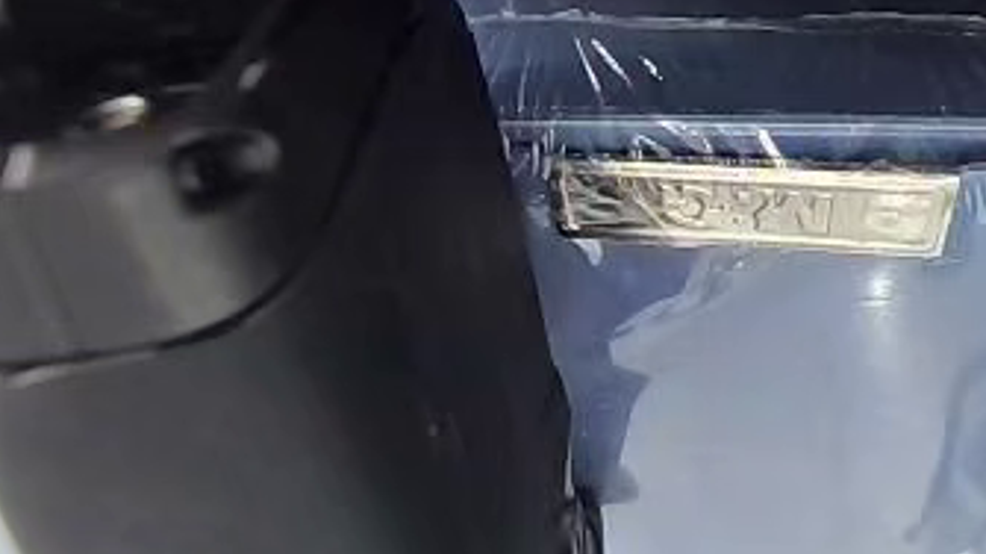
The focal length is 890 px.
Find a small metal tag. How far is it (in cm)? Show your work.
Position in the image: (672, 204)
Endpoints: (553, 199), (953, 216)
Size in the image = √((953 − 553)² + (216 − 199)²) = 400 px
Actual size ≈ 4.1 cm
Distance from the camera = focal length × actual size / size in the image = 890 × 4.1 / 400 = 9.1 cm
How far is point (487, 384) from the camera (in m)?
0.07
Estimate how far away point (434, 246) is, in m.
0.06
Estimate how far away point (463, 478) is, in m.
0.07
